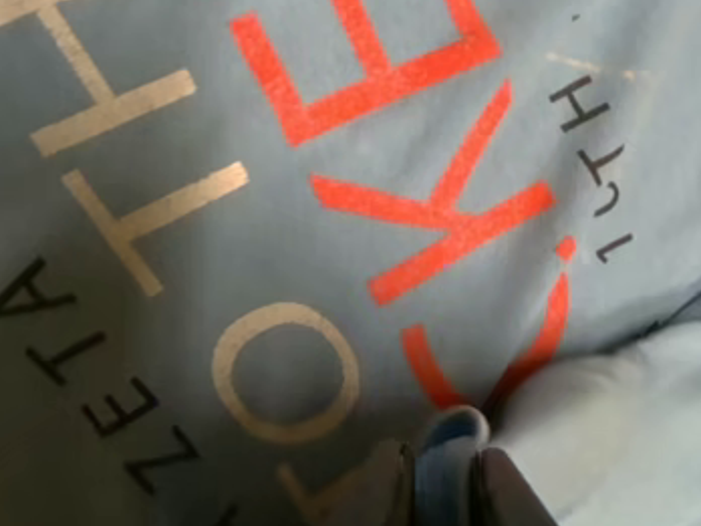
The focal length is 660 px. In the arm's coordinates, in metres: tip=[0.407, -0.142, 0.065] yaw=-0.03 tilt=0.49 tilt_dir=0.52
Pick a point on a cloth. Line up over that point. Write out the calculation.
Cloth: pixel (234, 196)
Spot straight below the gripper: (320, 322)
Offset right in the image ~ -0.019 m
Offset up in the image ~ 0.031 m
Image right, in the arm's axes = (cos(yaw), sin(yaw)) = (cos(-0.03), sin(-0.03)) = (1.000, -0.030)
Image up, in the arm's axes = (-sin(yaw), cos(yaw)) = (0.030, 1.000)
Move = offset right * image right + offset up * image up = -0.019 * (1.000, -0.030) + 0.031 * (0.030, 1.000) = (-0.018, 0.032) m
New position = tip + move = (0.407, -0.142) + (-0.018, 0.032) = (0.389, -0.110) m
Distance to move = sqrt((-0.018)**2 + 0.032**2) = 0.037 m
Lined up before moving (within 0.02 m)? 0.037 >= 0.02, so no
